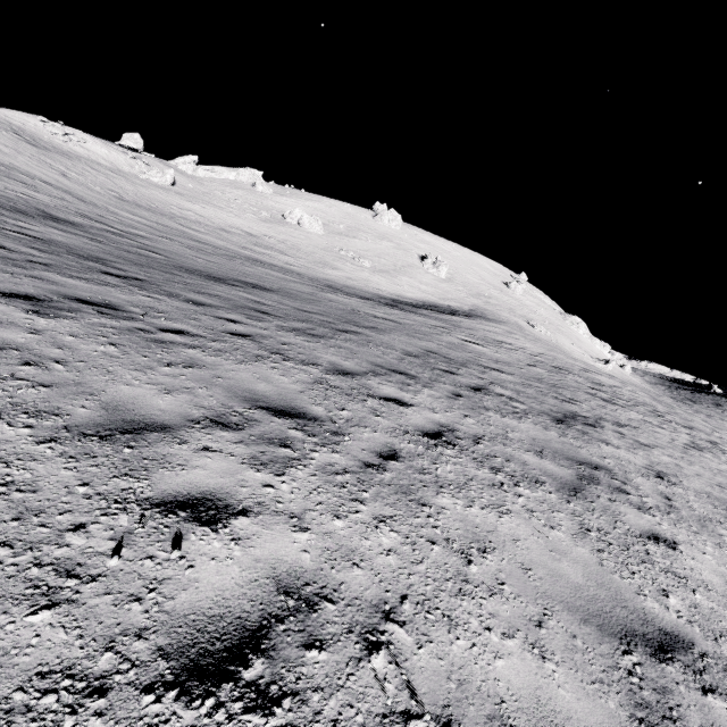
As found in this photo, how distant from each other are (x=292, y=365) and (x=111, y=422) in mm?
3253

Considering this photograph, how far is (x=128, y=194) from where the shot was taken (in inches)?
1491

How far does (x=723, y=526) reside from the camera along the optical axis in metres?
6.39

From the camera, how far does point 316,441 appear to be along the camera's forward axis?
164 inches

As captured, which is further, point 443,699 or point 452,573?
point 452,573

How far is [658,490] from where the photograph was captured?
686 centimetres

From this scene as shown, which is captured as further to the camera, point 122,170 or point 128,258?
point 122,170

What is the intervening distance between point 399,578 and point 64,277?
8107mm

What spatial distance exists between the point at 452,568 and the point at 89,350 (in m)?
4.68

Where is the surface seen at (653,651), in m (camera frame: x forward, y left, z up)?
(2.97, -2.37, -2.35)

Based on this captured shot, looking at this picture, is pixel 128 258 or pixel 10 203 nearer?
pixel 128 258

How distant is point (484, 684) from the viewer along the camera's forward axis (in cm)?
223

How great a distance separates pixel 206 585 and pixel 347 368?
5.20m

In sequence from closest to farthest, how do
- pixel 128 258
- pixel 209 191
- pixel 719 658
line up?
pixel 719 658 → pixel 128 258 → pixel 209 191

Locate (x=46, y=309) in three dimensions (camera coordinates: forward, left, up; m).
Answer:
(5.16, 4.51, 0.77)

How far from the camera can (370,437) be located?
4734mm

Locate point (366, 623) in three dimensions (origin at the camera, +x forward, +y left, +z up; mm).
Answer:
(2326, -18, -1661)

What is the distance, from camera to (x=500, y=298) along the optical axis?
7350 centimetres

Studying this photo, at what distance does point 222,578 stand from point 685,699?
11.3ft

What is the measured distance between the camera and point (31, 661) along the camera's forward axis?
1.61 m

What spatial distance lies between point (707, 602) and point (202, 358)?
6.76m

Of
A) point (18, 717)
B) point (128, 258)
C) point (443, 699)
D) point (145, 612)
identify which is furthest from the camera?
point (128, 258)

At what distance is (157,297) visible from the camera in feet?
25.8
